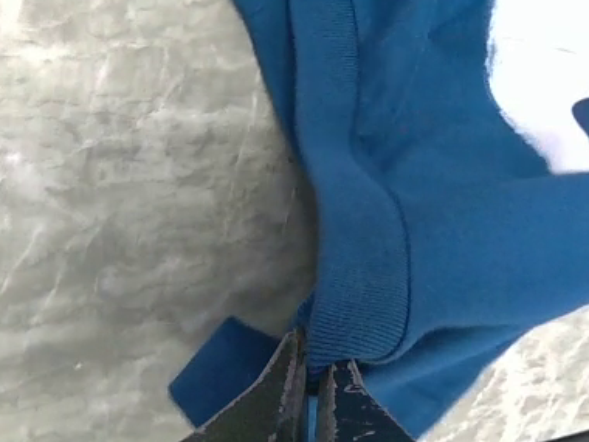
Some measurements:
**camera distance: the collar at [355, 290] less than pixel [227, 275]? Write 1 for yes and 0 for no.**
1

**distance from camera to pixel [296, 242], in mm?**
around 234 millimetres

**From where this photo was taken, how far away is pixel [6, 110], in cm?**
around 18.3 centimetres

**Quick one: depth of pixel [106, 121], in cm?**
around 19.5 centimetres

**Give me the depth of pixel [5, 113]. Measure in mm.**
around 183 millimetres

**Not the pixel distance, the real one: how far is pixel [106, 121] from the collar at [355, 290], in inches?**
around 3.7 inches

